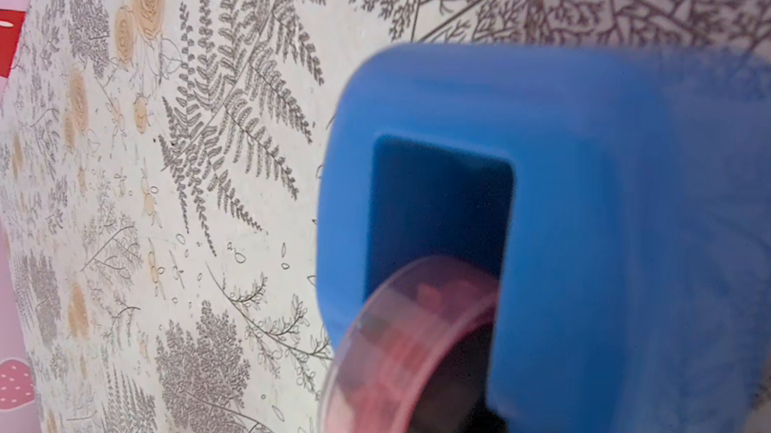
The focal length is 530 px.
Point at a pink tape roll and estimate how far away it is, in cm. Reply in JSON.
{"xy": [396, 398], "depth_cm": 6.5}
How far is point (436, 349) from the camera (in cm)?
6.5
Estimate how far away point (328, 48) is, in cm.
15.4
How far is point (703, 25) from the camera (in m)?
0.084
